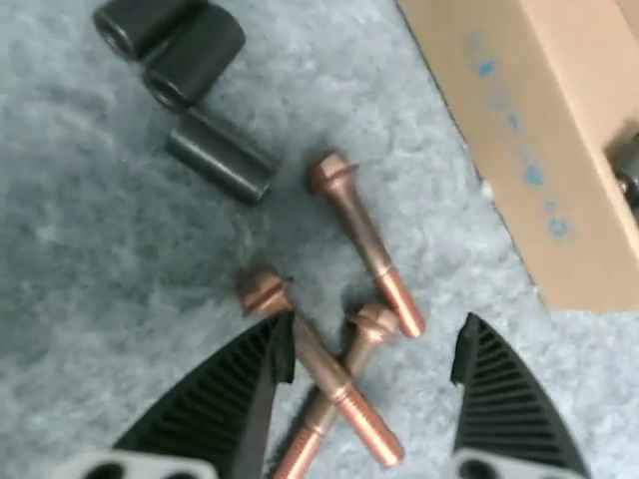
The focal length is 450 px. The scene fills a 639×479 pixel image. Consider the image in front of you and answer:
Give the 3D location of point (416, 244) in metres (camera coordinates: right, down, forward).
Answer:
(0.035, 0.002, 0.181)

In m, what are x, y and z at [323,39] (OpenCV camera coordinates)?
(-0.003, -0.080, 0.179)

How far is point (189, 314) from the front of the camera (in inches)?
5.70

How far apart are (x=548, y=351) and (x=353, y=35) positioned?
15.9 cm

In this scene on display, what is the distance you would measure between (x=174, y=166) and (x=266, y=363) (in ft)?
0.258

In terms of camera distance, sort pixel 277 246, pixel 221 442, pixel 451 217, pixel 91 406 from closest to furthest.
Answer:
pixel 221 442, pixel 91 406, pixel 277 246, pixel 451 217

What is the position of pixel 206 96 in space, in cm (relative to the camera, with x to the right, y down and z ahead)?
(-4.4, -5.0, 15.7)

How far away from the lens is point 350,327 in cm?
16.5

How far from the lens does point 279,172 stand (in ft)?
0.536

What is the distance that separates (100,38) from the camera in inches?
5.81

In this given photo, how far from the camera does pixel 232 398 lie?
0.301 ft

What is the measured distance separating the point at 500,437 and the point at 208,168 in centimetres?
11.1

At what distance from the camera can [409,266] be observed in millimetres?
178

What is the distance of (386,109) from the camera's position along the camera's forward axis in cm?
18.6

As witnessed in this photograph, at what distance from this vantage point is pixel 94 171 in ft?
0.462

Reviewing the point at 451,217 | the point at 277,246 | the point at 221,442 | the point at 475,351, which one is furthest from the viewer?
the point at 451,217

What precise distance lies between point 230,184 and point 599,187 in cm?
12.5

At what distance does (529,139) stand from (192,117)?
121 millimetres

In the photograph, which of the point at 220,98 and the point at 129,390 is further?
the point at 220,98

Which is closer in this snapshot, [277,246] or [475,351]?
[475,351]

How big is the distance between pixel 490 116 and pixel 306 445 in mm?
140

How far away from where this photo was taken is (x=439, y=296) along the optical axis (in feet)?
0.595

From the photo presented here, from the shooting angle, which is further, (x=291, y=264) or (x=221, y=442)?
(x=291, y=264)
